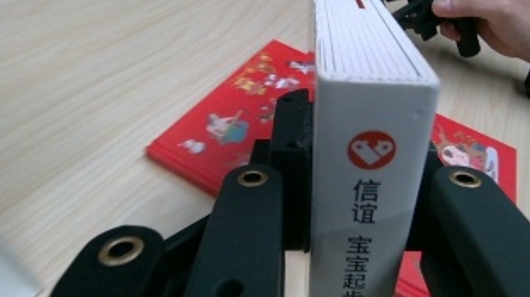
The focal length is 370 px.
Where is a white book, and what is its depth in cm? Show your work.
Position in the image: (377, 82)
Endpoints: (315, 117), (434, 117)
Apparent size = 434 − 315 = 119 px
Actual size ≈ 1.9 cm
Distance = focal length × actual size ÷ apparent size = 370 × 1.9 ÷ 119 = 5.9 cm
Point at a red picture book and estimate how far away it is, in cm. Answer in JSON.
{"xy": [204, 145], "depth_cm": 25.4}
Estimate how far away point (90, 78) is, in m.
0.294
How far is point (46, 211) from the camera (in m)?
0.209
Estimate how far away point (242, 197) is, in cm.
6.8
